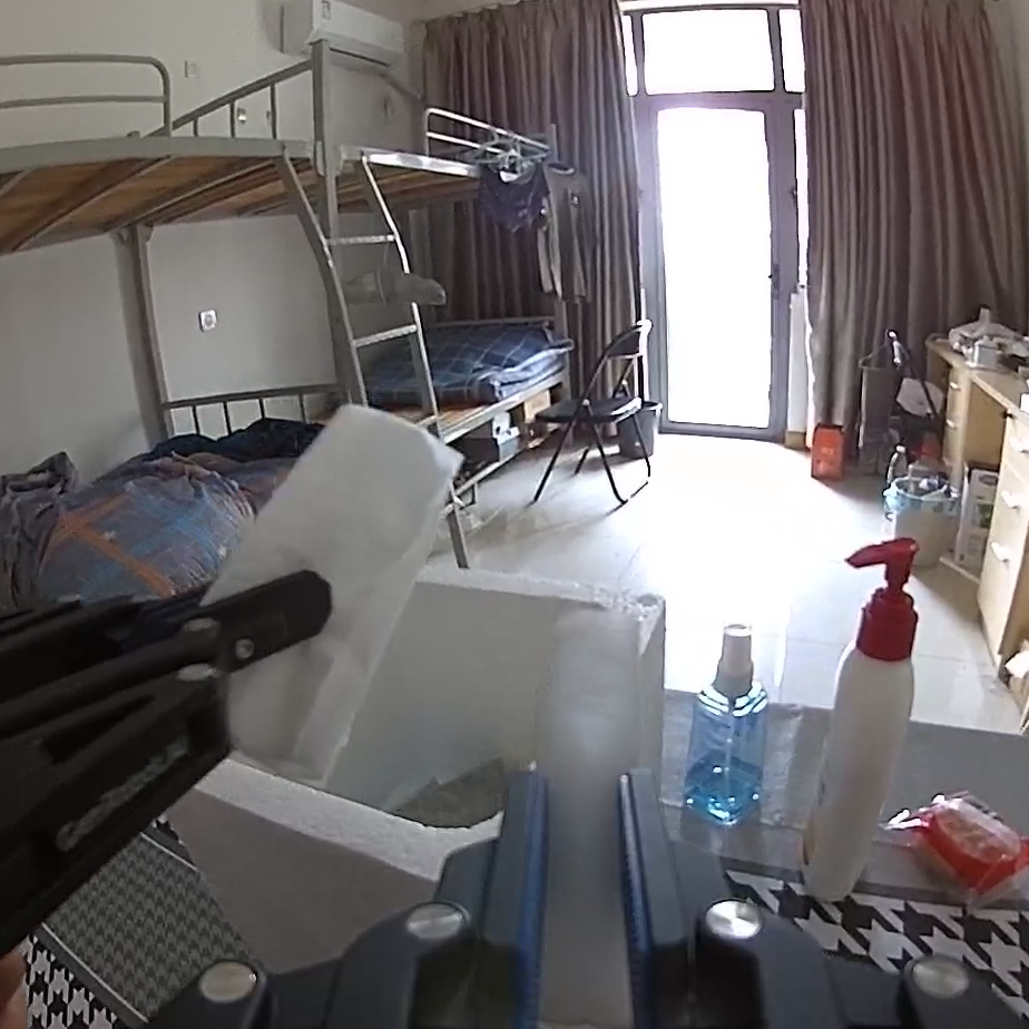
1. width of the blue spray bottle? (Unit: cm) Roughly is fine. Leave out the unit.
4
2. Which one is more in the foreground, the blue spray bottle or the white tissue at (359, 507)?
white tissue
